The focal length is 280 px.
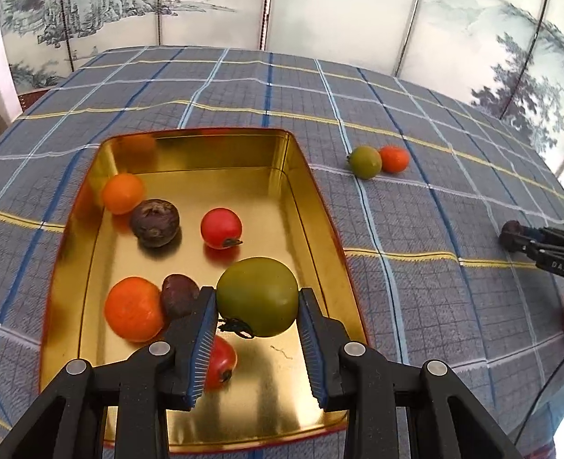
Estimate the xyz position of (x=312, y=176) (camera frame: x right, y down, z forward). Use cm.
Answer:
(2.3, -4.0, 21.0)

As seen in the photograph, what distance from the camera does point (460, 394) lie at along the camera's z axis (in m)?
0.055

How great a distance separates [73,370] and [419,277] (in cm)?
24.5

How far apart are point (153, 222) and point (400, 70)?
103.5 cm

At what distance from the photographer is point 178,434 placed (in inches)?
5.00

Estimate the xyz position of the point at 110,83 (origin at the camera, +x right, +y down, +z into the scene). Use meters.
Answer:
(-0.298, -0.260, 0.381)

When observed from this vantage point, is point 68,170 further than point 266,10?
No

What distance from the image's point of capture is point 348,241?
239 millimetres

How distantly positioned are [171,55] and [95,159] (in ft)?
1.448

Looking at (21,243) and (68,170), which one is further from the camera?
(68,170)

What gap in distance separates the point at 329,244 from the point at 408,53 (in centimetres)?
98.4

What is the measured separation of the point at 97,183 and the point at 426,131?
0.487 m

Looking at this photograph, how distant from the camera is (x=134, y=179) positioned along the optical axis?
0.681ft

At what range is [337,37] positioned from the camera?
0.781 metres

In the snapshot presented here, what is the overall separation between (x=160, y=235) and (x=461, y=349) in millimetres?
250

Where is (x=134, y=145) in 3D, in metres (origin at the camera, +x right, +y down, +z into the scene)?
(-0.132, -0.075, 0.220)

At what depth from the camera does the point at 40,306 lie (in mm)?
148

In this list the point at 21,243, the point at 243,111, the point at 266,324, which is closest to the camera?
the point at 266,324

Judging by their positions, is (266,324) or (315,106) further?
(315,106)

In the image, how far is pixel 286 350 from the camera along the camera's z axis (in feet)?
0.571

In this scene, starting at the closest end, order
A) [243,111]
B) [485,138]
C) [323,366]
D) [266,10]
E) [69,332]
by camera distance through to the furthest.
[323,366], [69,332], [243,111], [485,138], [266,10]

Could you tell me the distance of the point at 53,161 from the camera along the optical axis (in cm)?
23.9

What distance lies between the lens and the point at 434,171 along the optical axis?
34.4cm
